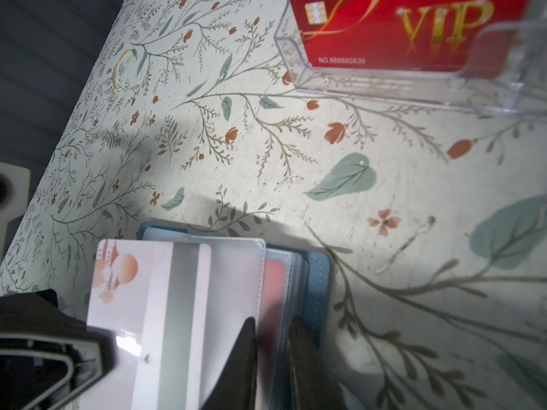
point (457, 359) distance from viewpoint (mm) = 73
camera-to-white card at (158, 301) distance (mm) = 99
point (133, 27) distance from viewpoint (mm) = 371
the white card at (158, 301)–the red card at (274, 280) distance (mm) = 50
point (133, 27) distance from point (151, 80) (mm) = 188
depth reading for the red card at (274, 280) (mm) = 96
